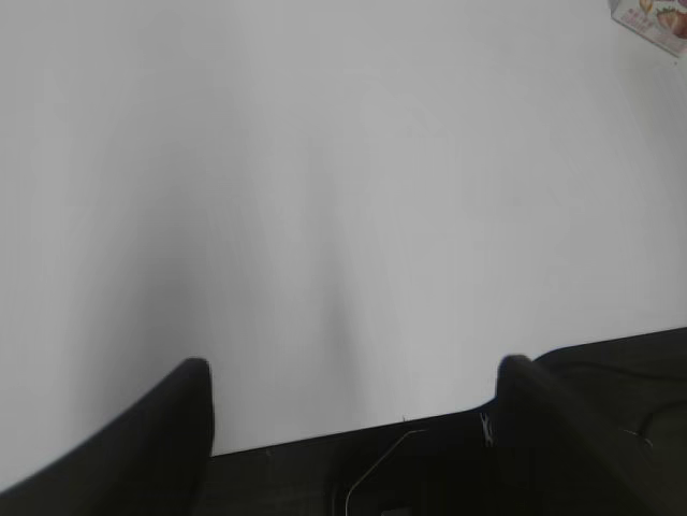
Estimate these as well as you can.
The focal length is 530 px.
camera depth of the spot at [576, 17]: 33 centimetres
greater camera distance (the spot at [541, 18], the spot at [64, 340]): the spot at [541, 18]
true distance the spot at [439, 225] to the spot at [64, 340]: 21 centimetres
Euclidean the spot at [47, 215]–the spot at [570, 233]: 30 centimetres
